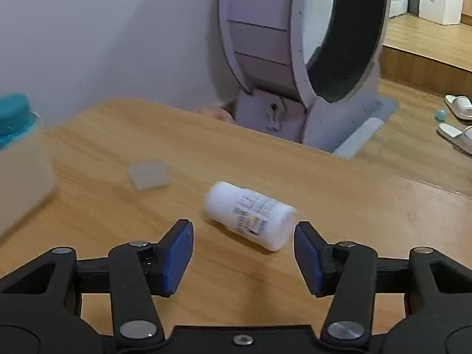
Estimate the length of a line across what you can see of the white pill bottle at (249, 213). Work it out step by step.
Physical size ≈ 3.3 cm
Endpoints: (239, 235), (260, 193)
Apparent size = √((260 - 239)² + (235 - 193)²) = 47 px
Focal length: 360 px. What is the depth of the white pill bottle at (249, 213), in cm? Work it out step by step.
Distance = focal length · physical size / apparent size = 360 · 3.3 / 47 = 25.3 cm
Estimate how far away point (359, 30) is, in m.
1.50
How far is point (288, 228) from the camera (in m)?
0.24
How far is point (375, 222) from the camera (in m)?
0.26
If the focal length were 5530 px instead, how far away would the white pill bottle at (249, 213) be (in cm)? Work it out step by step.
Distance = focal length · physical size / apparent size = 5530 · 3.3 / 47 = 388.3 cm
